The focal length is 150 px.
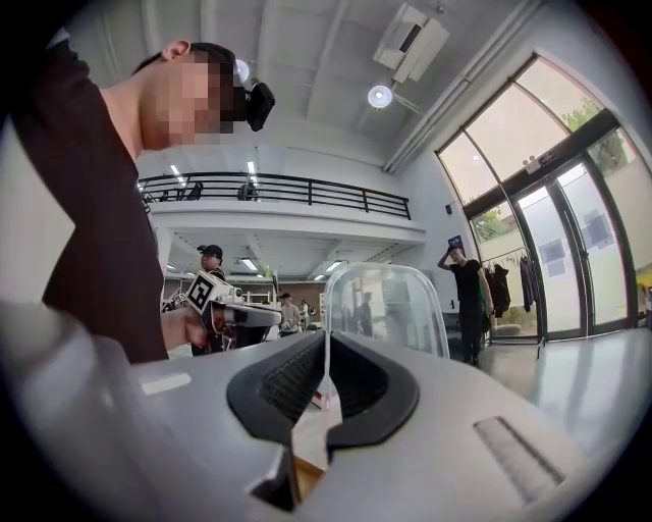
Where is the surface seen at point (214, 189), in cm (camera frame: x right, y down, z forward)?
(-242.7, -139.5, 266.2)

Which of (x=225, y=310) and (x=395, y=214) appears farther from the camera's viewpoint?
(x=395, y=214)

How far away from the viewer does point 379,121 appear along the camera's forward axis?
343.5 centimetres

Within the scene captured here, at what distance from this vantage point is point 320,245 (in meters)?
3.86

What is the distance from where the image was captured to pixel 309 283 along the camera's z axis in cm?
604.8

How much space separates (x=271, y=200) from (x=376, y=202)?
2.41 meters

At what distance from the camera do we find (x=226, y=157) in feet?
14.59

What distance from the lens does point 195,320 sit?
230 mm

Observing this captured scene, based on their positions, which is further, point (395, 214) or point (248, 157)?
point (248, 157)

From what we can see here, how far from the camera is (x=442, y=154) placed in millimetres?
2893

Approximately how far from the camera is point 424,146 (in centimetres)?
310.1

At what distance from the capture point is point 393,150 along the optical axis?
154.25 inches

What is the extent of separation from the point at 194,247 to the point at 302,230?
3.16 metres

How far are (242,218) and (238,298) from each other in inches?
95.56

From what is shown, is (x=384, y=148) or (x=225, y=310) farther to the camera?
(x=384, y=148)

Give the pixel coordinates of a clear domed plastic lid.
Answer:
(387,305)

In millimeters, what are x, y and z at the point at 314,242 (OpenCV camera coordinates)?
(-346, -304, 3660)

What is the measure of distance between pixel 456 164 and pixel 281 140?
169.36 inches
